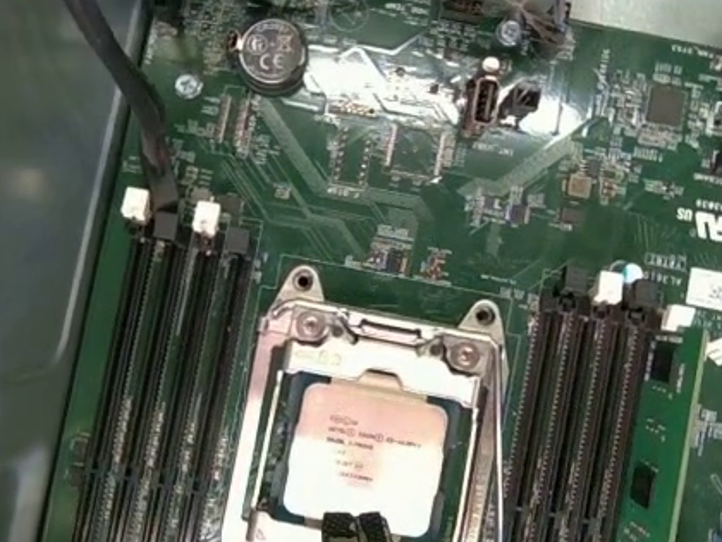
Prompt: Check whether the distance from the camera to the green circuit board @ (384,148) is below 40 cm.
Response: yep

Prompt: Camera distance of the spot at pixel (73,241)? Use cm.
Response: about 19.0 cm

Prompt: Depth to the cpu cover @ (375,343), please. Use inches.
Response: about 7.9 in

